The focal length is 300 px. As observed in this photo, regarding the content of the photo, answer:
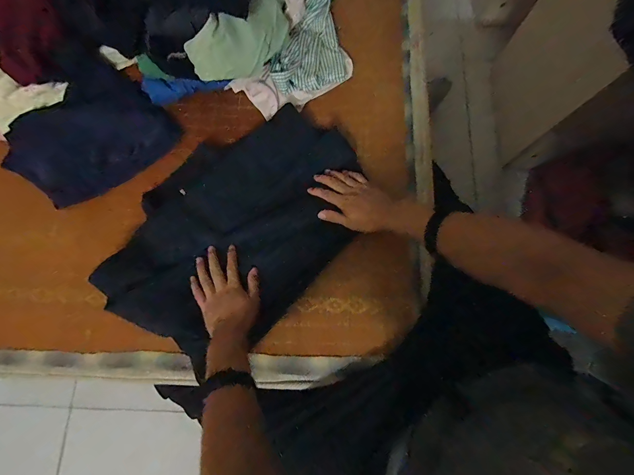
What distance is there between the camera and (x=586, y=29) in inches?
32.15

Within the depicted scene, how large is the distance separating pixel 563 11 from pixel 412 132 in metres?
0.654

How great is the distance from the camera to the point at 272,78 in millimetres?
652

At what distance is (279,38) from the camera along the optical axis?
58.4cm

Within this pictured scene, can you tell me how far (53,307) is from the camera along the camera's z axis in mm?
591

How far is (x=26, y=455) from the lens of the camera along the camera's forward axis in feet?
3.259

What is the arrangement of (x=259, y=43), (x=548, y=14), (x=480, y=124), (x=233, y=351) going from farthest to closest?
1. (x=480, y=124)
2. (x=548, y=14)
3. (x=259, y=43)
4. (x=233, y=351)

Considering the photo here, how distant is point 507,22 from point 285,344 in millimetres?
1291

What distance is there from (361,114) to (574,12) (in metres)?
0.712

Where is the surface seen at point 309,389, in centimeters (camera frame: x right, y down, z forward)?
(-1.4, 28.2, 55.0)

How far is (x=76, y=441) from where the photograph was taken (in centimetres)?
83.8

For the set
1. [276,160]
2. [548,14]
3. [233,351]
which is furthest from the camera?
[548,14]

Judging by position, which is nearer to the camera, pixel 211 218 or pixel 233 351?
pixel 233 351

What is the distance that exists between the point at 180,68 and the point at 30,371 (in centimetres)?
64.8

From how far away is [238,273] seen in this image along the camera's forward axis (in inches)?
22.13

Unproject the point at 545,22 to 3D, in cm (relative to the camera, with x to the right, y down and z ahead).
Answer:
(71.2, -66.9, 92.1)

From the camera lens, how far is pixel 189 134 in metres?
0.721

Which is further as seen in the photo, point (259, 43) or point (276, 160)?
point (276, 160)

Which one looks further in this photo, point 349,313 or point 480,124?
point 480,124

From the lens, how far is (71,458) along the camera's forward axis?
82.9 centimetres

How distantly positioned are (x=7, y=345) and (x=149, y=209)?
369 mm

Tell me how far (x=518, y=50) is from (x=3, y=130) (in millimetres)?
1520

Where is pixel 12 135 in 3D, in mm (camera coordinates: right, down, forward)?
(-664, -222, 645)
